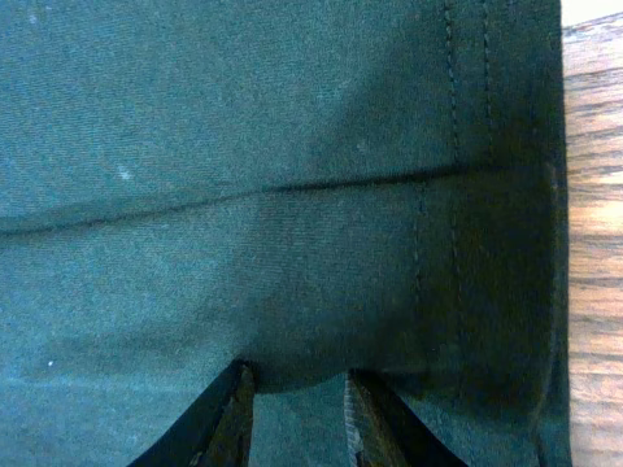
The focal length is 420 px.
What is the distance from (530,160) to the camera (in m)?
0.086

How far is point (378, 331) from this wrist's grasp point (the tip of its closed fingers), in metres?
0.022

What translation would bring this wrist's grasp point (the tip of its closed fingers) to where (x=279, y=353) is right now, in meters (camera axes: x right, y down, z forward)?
(-0.004, -0.005, 0.008)

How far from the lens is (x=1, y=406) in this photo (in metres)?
0.132

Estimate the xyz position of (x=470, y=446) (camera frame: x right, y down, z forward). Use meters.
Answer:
(0.038, 0.052, 0.103)

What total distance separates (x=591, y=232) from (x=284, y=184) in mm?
64

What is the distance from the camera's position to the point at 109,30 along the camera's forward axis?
0.308 feet

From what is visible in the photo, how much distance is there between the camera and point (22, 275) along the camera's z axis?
11.7cm

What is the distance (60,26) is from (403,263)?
9.6 centimetres

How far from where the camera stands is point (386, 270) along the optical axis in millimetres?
94

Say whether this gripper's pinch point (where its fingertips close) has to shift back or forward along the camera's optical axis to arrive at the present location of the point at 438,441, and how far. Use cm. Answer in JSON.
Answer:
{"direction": "back", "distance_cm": 3.5}

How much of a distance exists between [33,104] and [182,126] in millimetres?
42

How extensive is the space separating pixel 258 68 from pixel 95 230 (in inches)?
2.40

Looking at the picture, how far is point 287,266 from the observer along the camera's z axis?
97 mm

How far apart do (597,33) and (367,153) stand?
0.153ft

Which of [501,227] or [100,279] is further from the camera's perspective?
[100,279]

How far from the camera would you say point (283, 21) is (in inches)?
3.36

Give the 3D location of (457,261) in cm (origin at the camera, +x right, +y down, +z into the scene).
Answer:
(3.1, 0.6, 9.2)

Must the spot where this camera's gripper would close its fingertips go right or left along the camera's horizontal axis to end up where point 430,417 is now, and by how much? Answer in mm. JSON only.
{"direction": "right", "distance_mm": 32}

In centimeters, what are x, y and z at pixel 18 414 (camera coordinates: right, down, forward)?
(-9.4, 5.8, 13.1)

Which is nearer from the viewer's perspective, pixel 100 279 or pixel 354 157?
pixel 354 157

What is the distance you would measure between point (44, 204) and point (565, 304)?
5.09 inches

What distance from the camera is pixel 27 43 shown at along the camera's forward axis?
0.099 m

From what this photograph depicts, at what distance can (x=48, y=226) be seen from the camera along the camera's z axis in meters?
0.112
